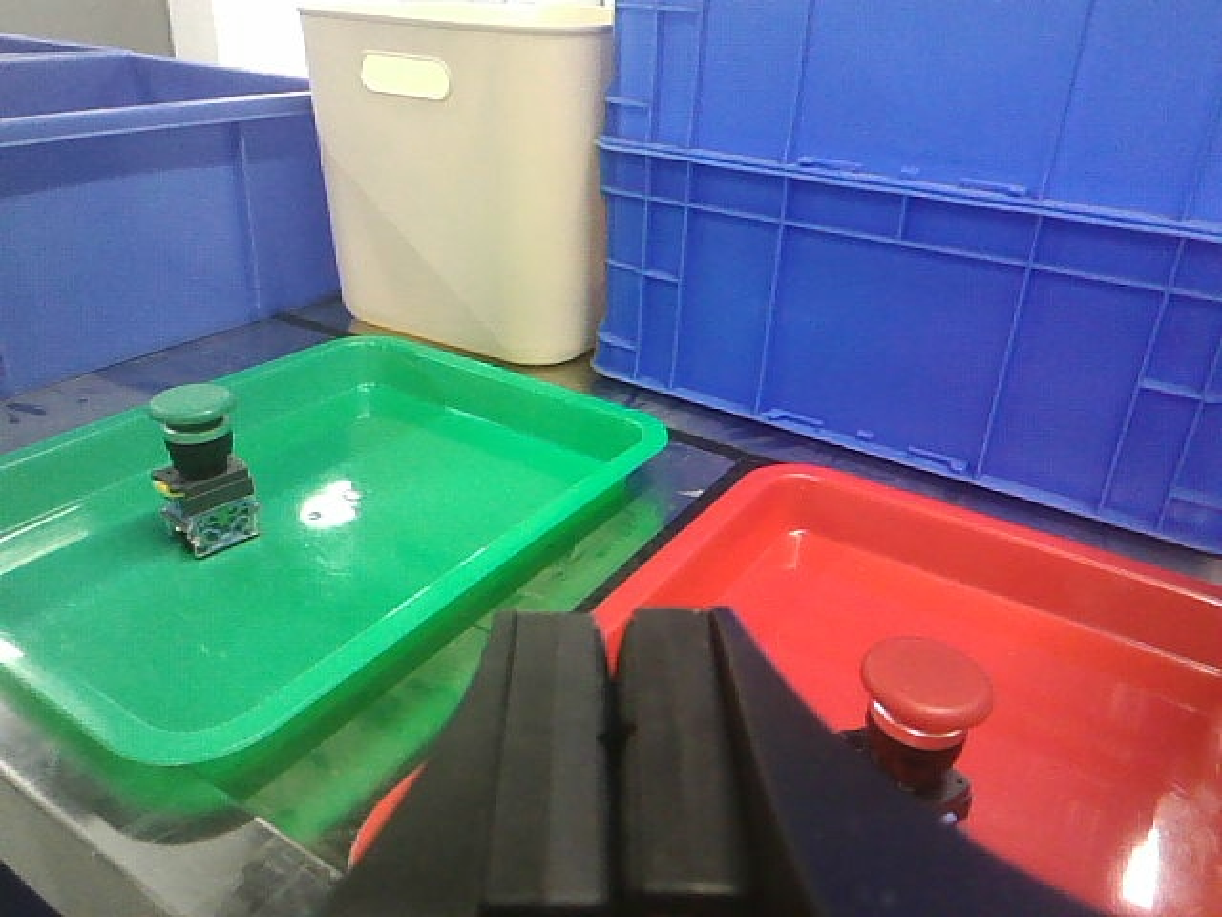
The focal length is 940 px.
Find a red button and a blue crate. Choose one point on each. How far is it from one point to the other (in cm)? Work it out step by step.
Red button: pixel (930, 692), depth ≈ 27.2 cm
Blue crate: pixel (1016, 348), depth ≈ 50.6 cm
Difference in the image plane ≈ 17.3 cm
Depth difference = 50.6 - 27.2 = 23.4 cm
Distance = √(difference in the image plane² + depth difference²) = √(17.3² + 23.4²) = 29.1 cm
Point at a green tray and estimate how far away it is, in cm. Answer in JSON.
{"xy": [409, 463], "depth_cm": 54.7}
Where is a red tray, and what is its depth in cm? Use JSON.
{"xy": [1093, 765], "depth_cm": 35.2}
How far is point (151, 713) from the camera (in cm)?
35.8
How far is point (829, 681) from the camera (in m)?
0.39
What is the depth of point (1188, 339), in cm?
46.0
